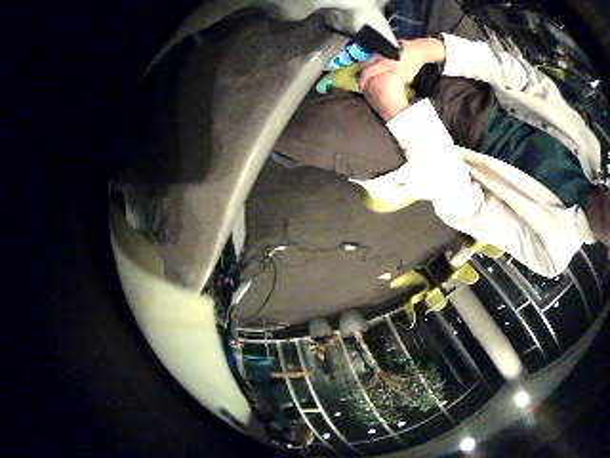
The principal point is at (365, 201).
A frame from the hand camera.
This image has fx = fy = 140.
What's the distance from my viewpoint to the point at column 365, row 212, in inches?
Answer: 44.6 in.
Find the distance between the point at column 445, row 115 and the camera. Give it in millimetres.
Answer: 285 mm.
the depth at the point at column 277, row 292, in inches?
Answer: 51.8 in.
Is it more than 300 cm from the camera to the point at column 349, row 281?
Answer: No.
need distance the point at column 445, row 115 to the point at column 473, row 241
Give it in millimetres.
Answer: 2393 mm.
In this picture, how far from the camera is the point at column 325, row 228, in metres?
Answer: 1.067 m.
